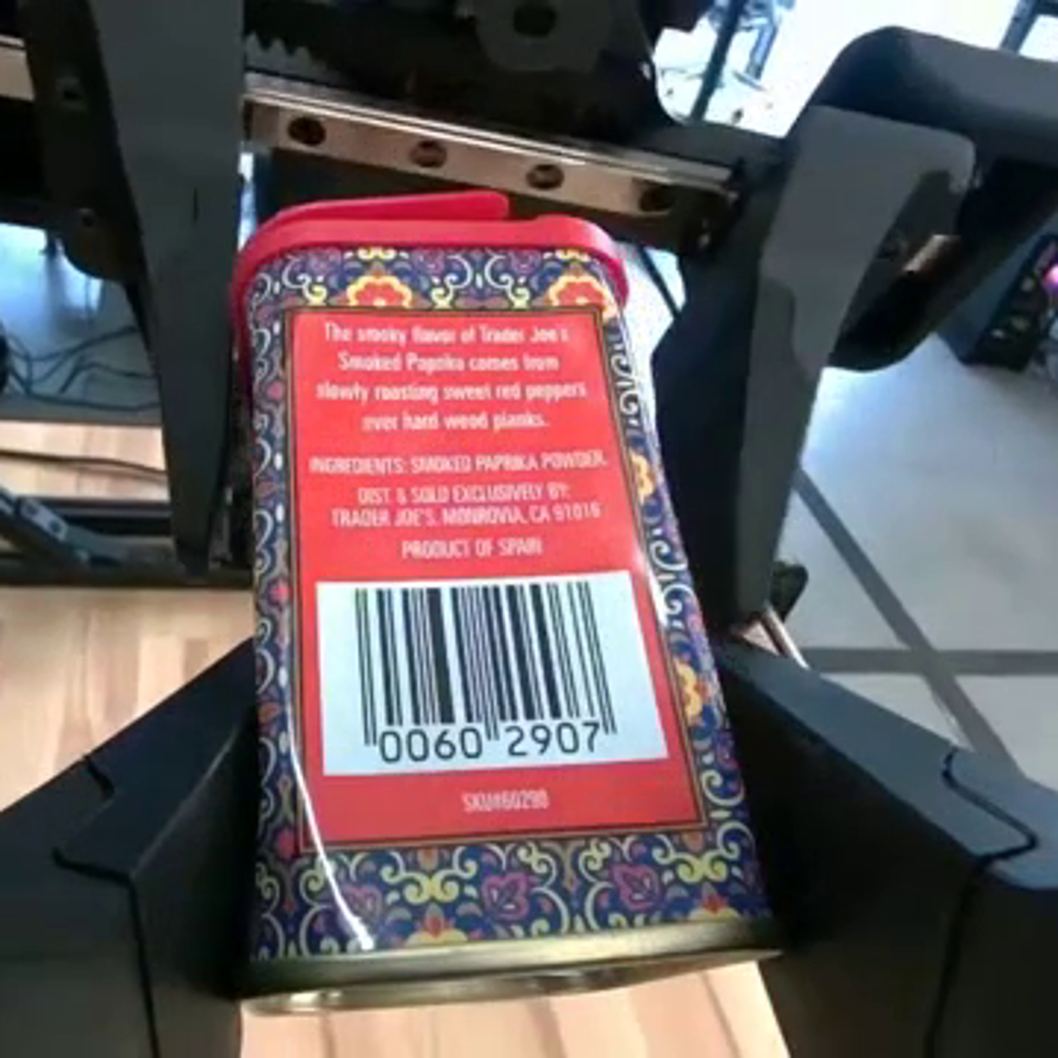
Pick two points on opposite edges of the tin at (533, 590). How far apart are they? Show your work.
Real size ~ 3.9 cm
Edge pixels: (261, 611), (686, 579)
Apparent size = sqrt((686 - 261)**2 + (611 - 579)**2) = 426 px
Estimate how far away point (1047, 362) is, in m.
3.36
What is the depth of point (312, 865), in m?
0.07
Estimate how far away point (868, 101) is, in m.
0.15
